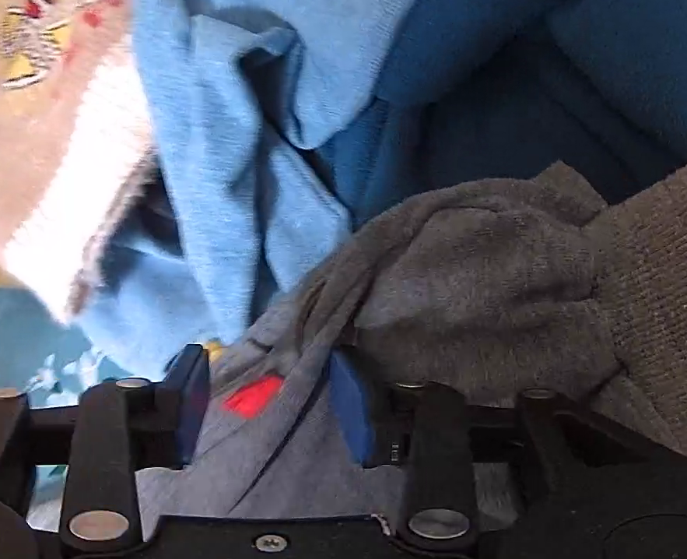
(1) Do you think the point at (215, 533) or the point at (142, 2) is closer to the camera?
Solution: point at (215, 533)
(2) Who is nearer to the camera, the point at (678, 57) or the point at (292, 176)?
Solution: point at (678, 57)
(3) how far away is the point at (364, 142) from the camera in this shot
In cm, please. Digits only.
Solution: 23.0
